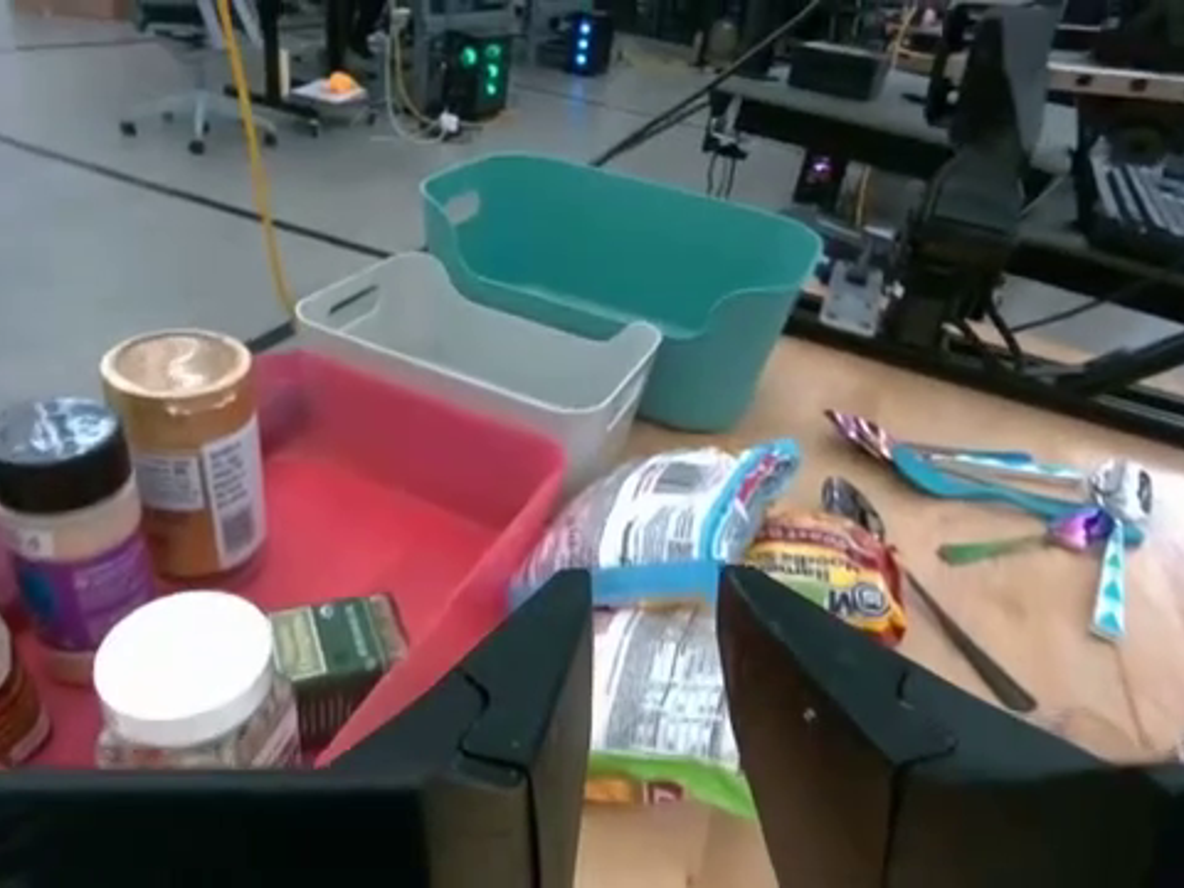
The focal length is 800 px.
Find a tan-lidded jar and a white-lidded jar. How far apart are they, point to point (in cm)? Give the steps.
Tan-lidded jar: pixel (176, 371), depth ≈ 32.3 cm
White-lidded jar: pixel (191, 689), depth ≈ 20.5 cm
Gap across the image ≈ 11.3 cm
Depth gap = 32.3 - 20.5 = 11.8 cm
Total distance = √(gap across the image² + depth gap²) = √(11.3² + 11.8²) = 16.3 cm
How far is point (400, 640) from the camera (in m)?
0.314
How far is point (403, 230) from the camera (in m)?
3.092
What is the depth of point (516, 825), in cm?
5.3
